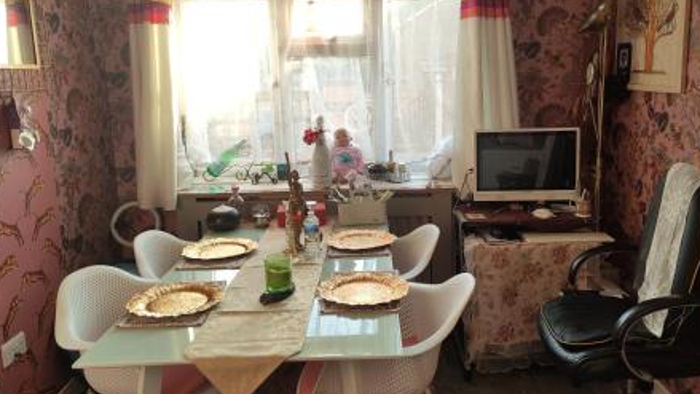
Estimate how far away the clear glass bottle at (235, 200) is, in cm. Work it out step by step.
Opposite edges: (233, 185), (242, 216)
Actual size ≈ 16.7 cm
Size in pixels = √((242 - 233)² + (216 - 185)²) = 32 px
Focal length ≈ 570 px
Depth = focal length · actual size / size in pixels = 570 · 16.7 / 32 = 297.5 cm
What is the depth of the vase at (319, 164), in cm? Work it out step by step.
Opposite edges: (321, 133), (320, 189)
Actual size ≈ 30.7 cm
Size in pixels = √((321 - 320)² + (189 - 133)²) = 56 px
Depth = focal length · actual size / size in pixels = 570 · 30.7 / 56 = 312.5 cm
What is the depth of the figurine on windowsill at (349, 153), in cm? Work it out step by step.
Opposite edges: (341, 127), (345, 182)
Actual size ≈ 30.8 cm
Size in pixels = √((345 - 341)² + (182 - 127)²) = 55 px
Depth = focal length · actual size / size in pixels = 570 · 30.8 / 55 = 319.2 cm
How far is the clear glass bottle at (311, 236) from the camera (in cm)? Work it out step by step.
Opposite edges: (311, 210), (311, 256)
Actual size ≈ 19.9 cm
Size in pixels = 256 - 210 = 46 px
Depth = focal length · actual size / size in pixels = 570 · 19.9 / 46 = 246.6 cm
